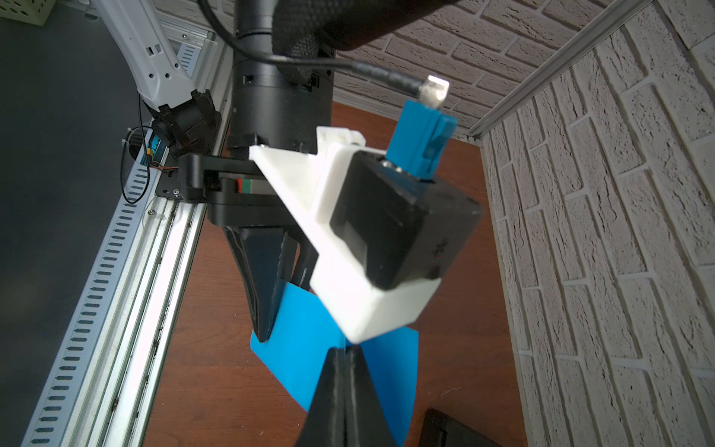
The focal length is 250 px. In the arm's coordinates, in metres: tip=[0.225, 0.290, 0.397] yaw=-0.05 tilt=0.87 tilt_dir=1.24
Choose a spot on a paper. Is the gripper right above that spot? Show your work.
Paper: pixel (285, 349)
Where the gripper would land: (321, 350)
Error right in the image: about -0.016 m
Error up in the image: about -0.002 m
Image right, in the arm's axes = (cos(yaw), sin(yaw)) = (cos(-0.05), sin(-0.05)) = (0.999, -0.050)
Image up, in the arm's axes = (-sin(yaw), cos(yaw)) = (0.050, 0.999)
Move = error right * image right + error up * image up = -0.016 * (0.999, -0.050) + (-0.002) * (0.050, 0.999) = (-0.016, -0.001) m
Goal = tip + move = (0.225, 0.290) + (-0.016, -0.001) = (0.209, 0.289) m
Length of the move = sqrt((-0.016)^2 + (-0.001)^2) = 0.016 m
Lined up (within 0.02 m)? 0.016 < 0.02, so yes
